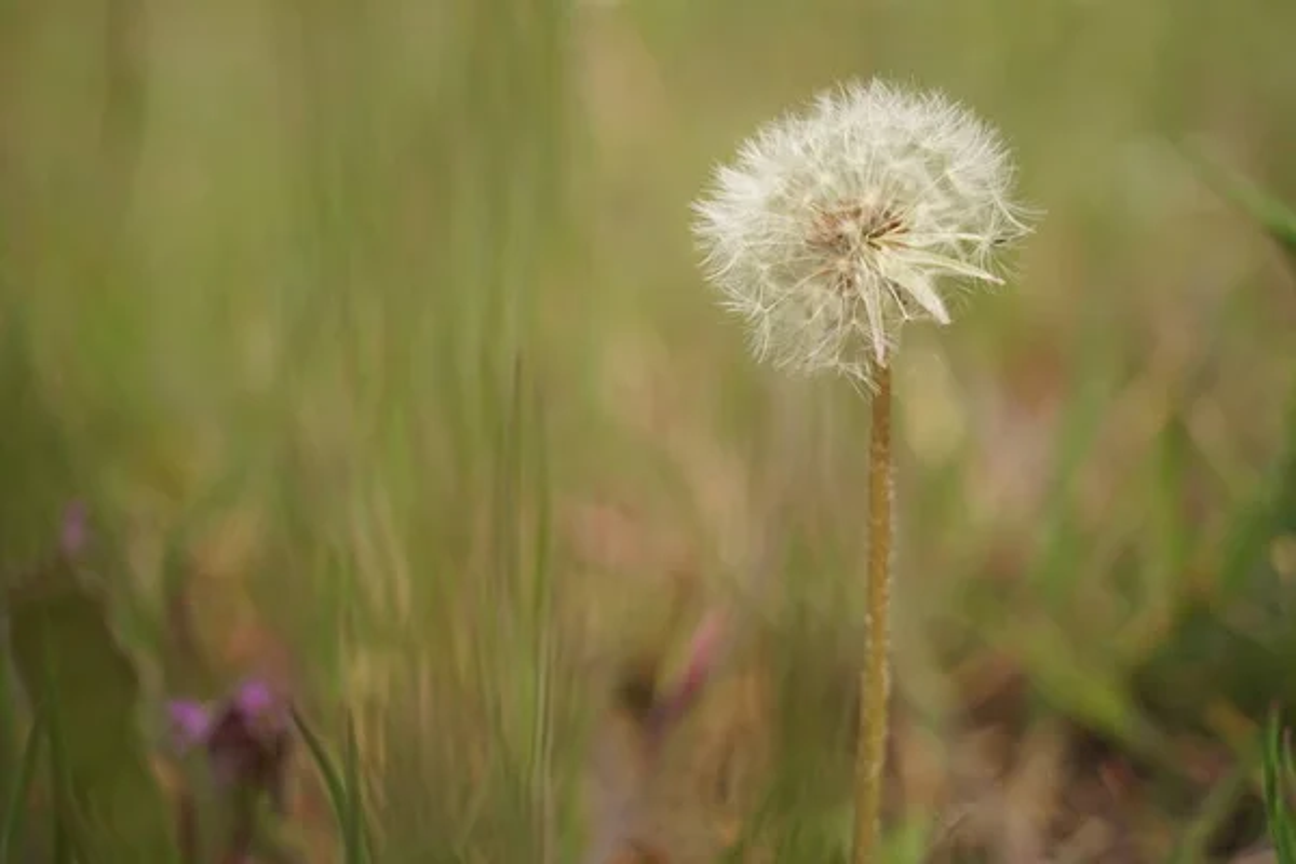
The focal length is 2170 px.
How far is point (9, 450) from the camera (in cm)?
35.6
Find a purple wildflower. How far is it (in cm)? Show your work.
Pixel: (238, 737)
Edges: (176, 700), (286, 767)
Apparent span = √((286 − 176)² + (767 − 700)²) = 129 px
Real span ≈ 1.9 cm
Distance = focal length × real span ÷ apparent span = 2170 × 1.9 ÷ 129 = 32.0 cm
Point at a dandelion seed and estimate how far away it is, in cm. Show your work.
Pixel: (858, 223)
Edges: (724, 301), (1001, 141)
Apparent span = √((1001 − 724)² + (301 − 141)²) = 320 px
Real span ≈ 4.2 cm
Distance = focal length × real span ÷ apparent span = 2170 × 4.2 ÷ 320 = 28.5 cm
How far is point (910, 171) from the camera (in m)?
0.285
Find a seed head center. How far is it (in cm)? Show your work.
Pixel: (852, 238)
Edges: (821, 268), (893, 208)
Apparent span = √((893 − 821)² + (268 − 208)²) = 94 px
Real span ≈ 1.2 cm
Distance = focal length × real span ÷ apparent span = 2170 × 1.2 ÷ 94 = 27.7 cm
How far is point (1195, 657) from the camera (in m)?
0.363
